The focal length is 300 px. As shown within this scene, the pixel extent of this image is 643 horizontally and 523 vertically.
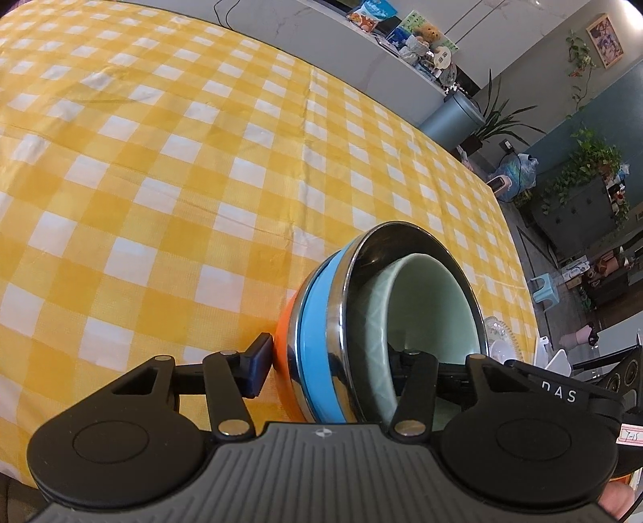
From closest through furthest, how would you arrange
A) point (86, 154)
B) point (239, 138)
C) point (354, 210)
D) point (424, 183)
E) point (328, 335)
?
point (328, 335)
point (86, 154)
point (239, 138)
point (354, 210)
point (424, 183)

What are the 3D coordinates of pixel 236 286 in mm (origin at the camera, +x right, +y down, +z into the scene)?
(-58, 12, 197)

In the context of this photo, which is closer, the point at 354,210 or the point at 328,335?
the point at 328,335

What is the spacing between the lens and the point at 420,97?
4.940 feet

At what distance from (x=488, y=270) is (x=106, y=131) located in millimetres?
530

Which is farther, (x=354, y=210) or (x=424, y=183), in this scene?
(x=424, y=183)

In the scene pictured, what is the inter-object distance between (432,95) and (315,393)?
1.872m

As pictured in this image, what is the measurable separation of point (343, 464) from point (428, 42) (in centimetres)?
198.0

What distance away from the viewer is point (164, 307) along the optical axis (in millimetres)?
164

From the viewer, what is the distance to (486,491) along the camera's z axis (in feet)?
0.119

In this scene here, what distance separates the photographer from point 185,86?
0.250m

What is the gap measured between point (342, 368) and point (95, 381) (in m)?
0.138

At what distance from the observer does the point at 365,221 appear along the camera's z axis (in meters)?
0.302

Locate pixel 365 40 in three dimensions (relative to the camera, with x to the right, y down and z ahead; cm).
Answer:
(22.6, -120.4, 123.4)

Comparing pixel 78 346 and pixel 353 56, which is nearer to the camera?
pixel 78 346

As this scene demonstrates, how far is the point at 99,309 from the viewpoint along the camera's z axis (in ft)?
0.457

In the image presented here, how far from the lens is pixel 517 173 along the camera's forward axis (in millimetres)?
1922

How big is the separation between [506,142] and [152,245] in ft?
8.585

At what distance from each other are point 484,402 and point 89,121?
31.1cm

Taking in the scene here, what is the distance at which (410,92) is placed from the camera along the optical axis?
1489 mm

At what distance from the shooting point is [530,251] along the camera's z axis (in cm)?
210.5

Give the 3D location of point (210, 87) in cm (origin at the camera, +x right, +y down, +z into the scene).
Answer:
(-12.3, -19.9, 27.0)

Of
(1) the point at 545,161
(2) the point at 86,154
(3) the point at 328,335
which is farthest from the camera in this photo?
(1) the point at 545,161
